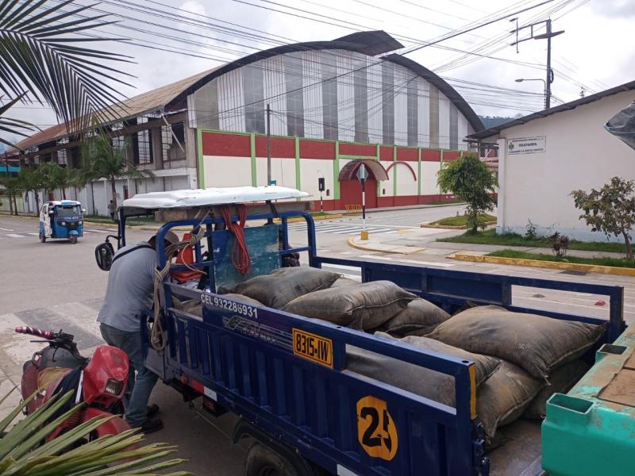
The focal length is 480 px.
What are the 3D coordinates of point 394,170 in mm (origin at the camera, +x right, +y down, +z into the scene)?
(6887, -6040, 42688)

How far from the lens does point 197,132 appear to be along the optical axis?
29.2 metres

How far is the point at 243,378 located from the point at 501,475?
1.59 metres

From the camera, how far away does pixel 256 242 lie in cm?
473

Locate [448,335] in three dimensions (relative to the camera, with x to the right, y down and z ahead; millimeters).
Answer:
(769, 569, 2809)

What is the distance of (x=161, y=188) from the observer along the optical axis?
32594mm

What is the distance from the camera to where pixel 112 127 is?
3.03m

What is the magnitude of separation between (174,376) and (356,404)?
2.08m

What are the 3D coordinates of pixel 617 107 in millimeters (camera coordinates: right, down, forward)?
(8238, -3590, 13188)

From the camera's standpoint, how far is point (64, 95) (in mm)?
2598

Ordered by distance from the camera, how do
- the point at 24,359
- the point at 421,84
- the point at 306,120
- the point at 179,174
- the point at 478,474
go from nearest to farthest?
the point at 478,474 < the point at 24,359 < the point at 179,174 < the point at 306,120 < the point at 421,84

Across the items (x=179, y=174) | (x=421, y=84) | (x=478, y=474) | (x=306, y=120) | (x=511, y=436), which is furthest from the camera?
(x=421, y=84)

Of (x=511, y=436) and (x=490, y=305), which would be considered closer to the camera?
(x=511, y=436)

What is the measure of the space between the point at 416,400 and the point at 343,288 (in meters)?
1.33

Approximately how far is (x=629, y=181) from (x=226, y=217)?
38.8 feet

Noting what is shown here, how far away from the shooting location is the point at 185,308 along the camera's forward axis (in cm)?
379

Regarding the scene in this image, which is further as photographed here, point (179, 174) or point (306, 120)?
point (306, 120)

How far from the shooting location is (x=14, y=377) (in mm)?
5430

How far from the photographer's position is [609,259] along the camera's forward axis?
37.6ft

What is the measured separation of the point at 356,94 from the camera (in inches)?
1582

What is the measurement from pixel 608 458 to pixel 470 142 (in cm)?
1836

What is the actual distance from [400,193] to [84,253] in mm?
31393
